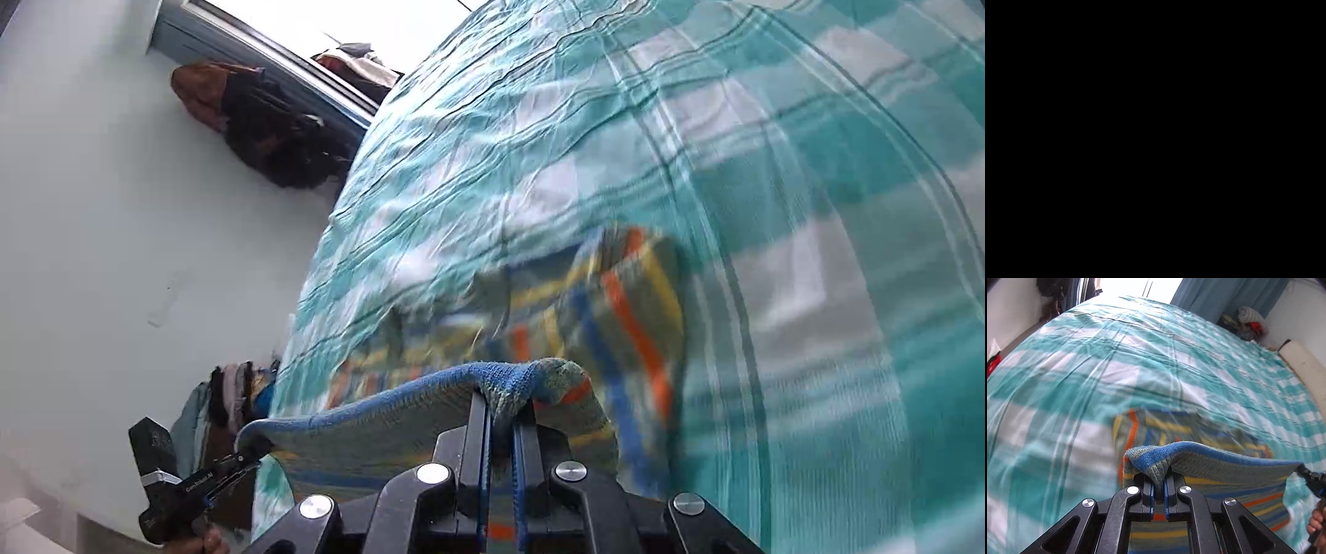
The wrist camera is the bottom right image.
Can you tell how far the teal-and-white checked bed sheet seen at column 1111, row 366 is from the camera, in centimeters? 29.5
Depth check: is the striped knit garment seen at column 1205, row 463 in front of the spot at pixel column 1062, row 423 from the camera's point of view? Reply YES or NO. YES
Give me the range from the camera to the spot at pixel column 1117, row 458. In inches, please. 7.5
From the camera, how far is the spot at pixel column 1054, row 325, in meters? 0.358
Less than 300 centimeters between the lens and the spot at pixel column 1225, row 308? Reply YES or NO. YES
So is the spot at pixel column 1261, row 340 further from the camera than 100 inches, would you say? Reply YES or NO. NO
